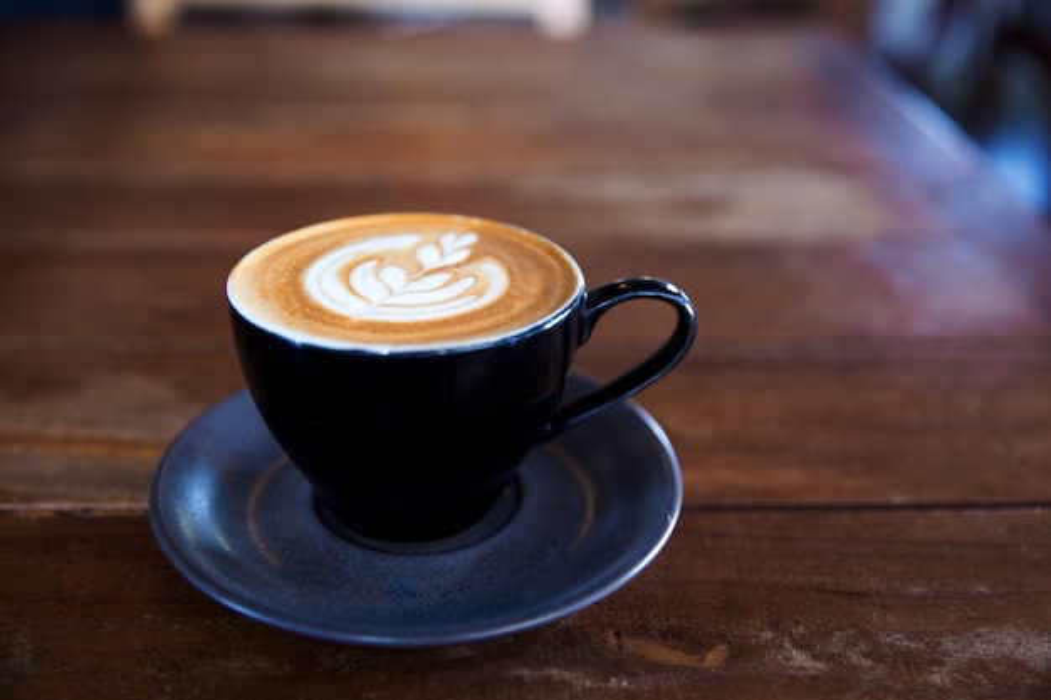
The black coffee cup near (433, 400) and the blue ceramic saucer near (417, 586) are 0.05 metres apart.
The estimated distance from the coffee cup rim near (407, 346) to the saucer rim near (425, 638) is 0.08 metres.
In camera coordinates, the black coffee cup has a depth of 0.42 metres.
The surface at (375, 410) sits 0.42 metres from the camera.
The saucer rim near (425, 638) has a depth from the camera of 0.39 metres.
